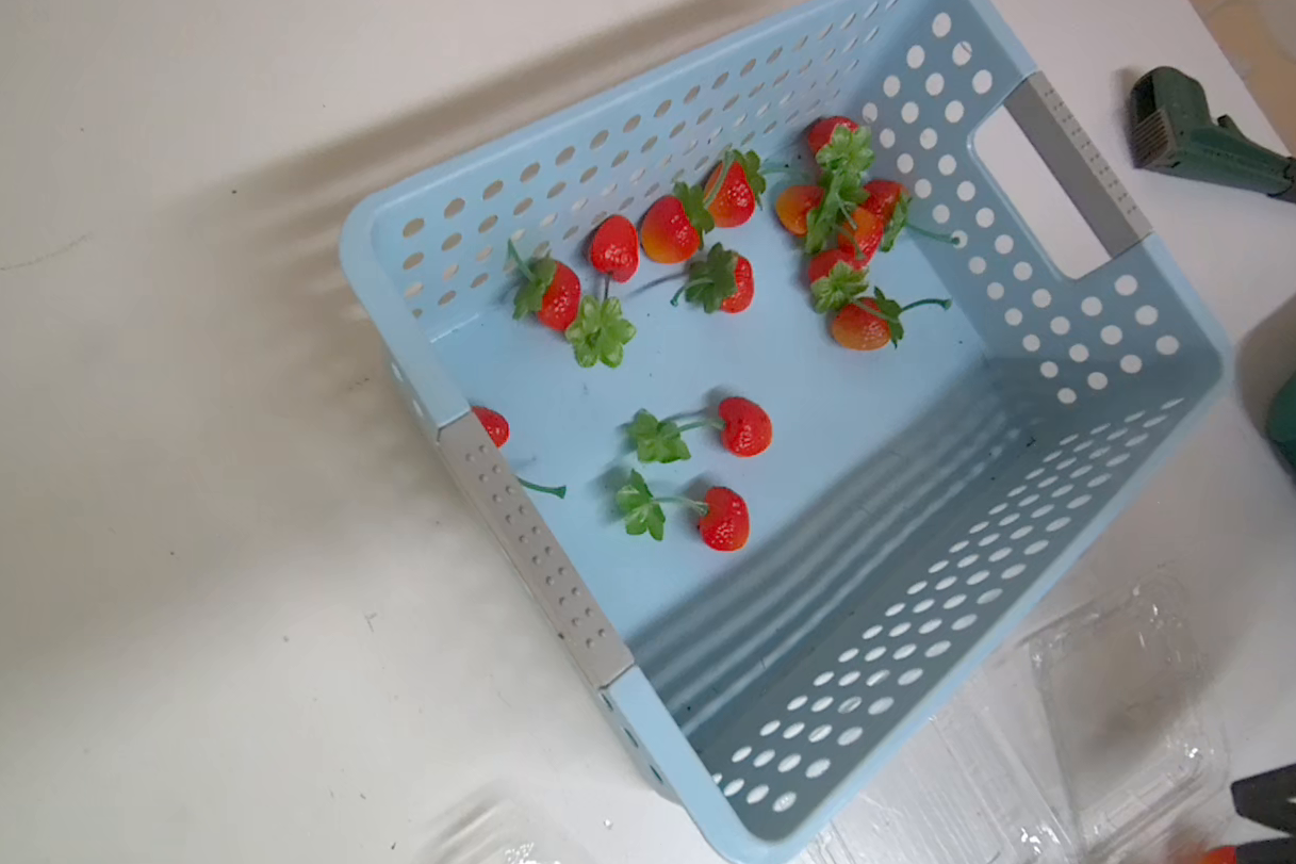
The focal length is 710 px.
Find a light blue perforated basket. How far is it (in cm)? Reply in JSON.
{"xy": [961, 456], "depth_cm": 34.4}
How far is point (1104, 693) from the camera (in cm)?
33.8
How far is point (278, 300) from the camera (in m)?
0.276
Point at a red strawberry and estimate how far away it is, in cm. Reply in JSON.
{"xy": [748, 425], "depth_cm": 30.1}
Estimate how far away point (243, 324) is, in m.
0.270
